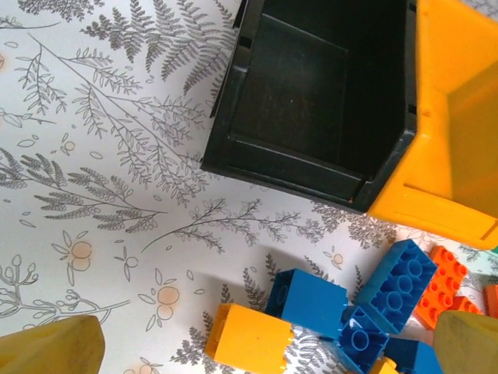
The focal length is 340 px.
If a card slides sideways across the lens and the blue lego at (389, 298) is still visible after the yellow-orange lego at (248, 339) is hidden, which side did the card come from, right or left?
left

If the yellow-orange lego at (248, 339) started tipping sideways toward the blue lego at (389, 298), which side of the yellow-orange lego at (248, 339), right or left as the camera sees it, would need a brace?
right

